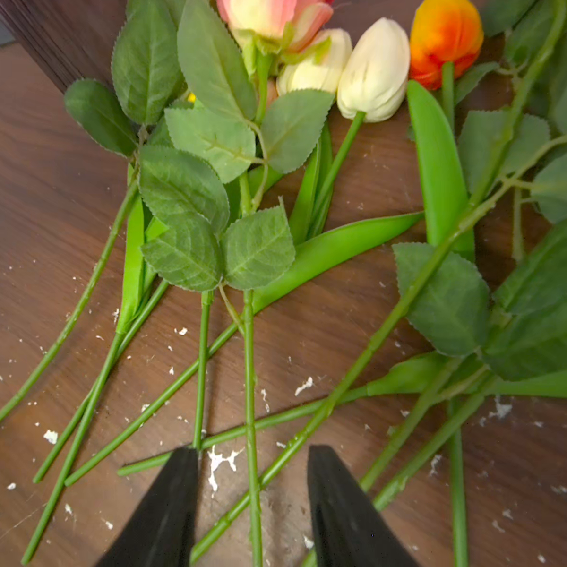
the orange tulip at (446, 36) ahead of fingertips along the approach axis (m): 0.124
Image vertical correction to aim the fingers at the orange tulip at (446, 36): up
lateral correction for the pale tulip at (373, 79) (m; count right as positive): 0.069
